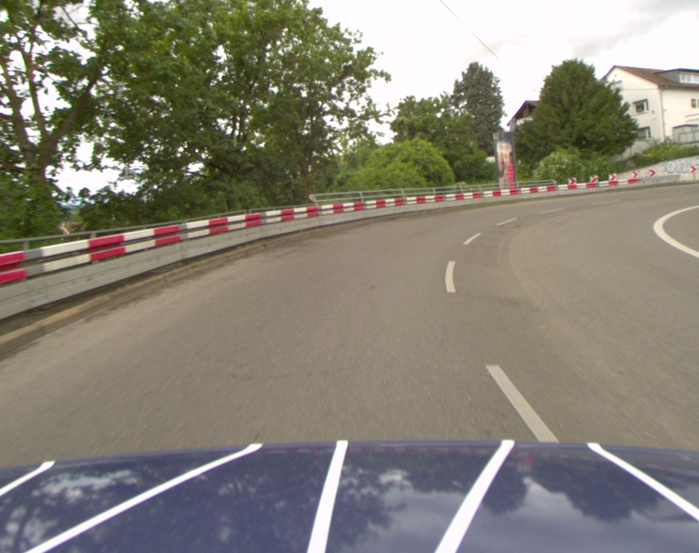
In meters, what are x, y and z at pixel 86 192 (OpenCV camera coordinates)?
(-6.86, -2.20, 12.50)

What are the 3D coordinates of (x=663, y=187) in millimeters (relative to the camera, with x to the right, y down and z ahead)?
(23721, -6814, 36842)

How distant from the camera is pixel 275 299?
760 cm

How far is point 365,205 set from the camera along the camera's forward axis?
2068 cm

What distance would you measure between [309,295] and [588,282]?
492 cm

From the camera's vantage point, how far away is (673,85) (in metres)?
45.5

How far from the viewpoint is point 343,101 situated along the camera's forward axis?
905 inches

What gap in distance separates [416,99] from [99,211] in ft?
162

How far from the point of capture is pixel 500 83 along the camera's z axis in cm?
6697

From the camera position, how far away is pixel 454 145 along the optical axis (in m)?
59.6

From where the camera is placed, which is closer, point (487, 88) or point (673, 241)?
point (673, 241)

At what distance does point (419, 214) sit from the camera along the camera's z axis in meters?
24.9

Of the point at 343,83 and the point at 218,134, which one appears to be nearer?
the point at 218,134

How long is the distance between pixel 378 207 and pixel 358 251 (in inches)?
380

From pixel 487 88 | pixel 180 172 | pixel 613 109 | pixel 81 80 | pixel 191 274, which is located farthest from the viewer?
pixel 487 88

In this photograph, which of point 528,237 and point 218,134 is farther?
point 218,134

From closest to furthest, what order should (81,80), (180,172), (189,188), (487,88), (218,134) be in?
(81,80)
(180,172)
(189,188)
(218,134)
(487,88)

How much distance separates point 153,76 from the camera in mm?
9430

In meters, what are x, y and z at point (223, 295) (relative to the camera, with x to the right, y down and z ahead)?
(-2.01, 0.27, 7.93)

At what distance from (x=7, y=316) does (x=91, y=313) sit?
102cm

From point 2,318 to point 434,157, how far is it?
111 feet

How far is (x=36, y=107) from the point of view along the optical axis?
409 inches

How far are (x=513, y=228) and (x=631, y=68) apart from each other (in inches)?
1707
